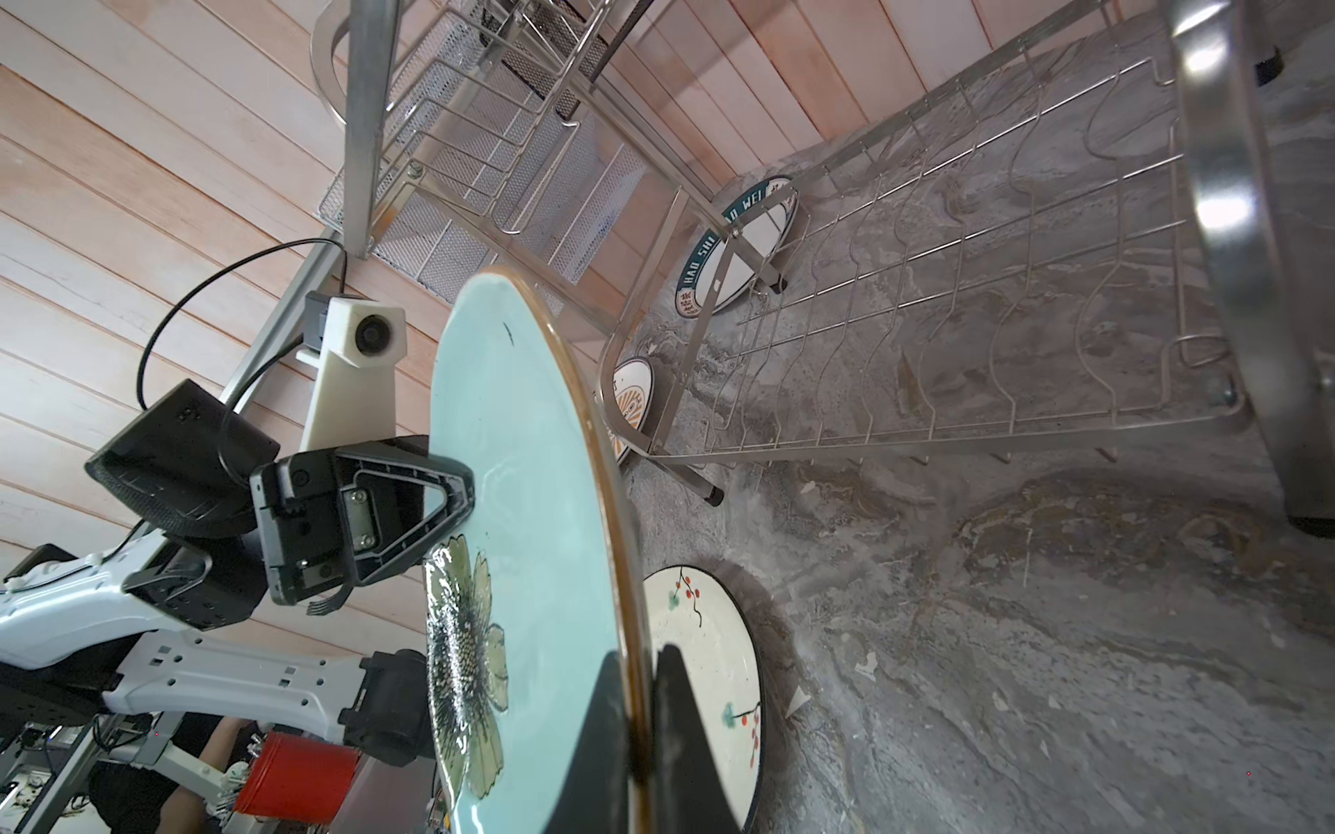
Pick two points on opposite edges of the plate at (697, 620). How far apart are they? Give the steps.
Physical span ~ 15.7 cm
Opposite edges: (664, 568), (761, 763)
Apparent span = sqrt((761 - 664)**2 + (763 - 568)**2) = 218 px
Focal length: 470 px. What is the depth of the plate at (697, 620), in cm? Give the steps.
Distance = focal length * physical span / apparent span = 470 * 15.7 / 218 = 33.8 cm
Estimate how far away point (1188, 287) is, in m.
0.227
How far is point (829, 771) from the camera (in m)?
0.251
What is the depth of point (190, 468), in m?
0.248
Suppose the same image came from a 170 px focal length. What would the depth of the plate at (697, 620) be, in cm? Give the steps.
Distance = focal length * physical span / apparent span = 170 * 15.7 / 218 = 12.2 cm
